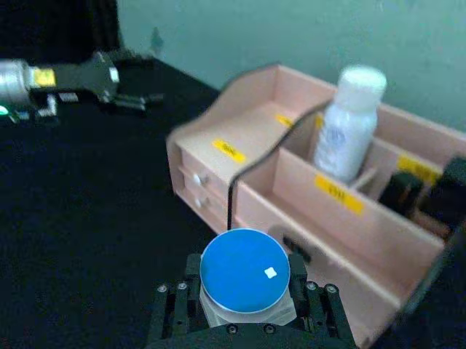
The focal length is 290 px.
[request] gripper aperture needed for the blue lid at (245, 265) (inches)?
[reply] 1.8 in
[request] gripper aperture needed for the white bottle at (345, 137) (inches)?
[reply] 1.7 in
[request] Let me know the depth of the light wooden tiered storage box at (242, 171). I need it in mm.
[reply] 280 mm
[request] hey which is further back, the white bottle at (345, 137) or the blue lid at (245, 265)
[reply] the white bottle
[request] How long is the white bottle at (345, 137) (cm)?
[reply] 9.8 cm
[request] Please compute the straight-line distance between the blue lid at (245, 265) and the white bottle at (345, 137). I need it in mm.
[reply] 151 mm
